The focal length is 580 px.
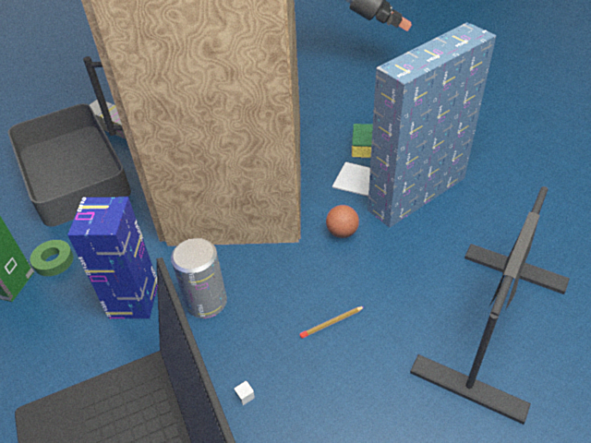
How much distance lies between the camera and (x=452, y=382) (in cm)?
79.9

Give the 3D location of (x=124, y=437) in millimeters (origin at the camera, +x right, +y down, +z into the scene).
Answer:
(-227, 287, 765)

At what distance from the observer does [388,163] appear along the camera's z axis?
36.60 inches

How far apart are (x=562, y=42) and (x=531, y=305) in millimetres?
829

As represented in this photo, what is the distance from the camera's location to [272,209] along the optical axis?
948 mm

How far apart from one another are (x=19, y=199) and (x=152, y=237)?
300 millimetres

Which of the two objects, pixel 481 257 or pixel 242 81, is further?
pixel 481 257

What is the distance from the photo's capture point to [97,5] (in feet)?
2.29

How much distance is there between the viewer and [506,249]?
974 millimetres

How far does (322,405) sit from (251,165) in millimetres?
365

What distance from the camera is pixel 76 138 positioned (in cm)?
123.8

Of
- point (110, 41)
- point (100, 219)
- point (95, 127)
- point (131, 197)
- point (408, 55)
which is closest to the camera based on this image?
point (110, 41)

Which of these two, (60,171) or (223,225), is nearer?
(223,225)

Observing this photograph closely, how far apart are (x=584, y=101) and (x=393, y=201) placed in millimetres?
582

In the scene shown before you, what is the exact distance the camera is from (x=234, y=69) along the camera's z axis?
76.0 centimetres

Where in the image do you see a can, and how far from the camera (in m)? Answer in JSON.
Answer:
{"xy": [199, 278], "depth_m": 0.830}

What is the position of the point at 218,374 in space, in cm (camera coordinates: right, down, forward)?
(-11.2, 22.2, 83.8)

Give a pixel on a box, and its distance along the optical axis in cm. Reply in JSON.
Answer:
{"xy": [426, 120], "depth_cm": 89.6}

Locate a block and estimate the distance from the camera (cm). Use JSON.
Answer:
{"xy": [244, 392], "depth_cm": 79.5}

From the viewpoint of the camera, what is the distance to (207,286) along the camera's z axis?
84.9cm

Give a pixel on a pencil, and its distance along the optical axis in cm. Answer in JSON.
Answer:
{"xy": [330, 322], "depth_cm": 88.1}
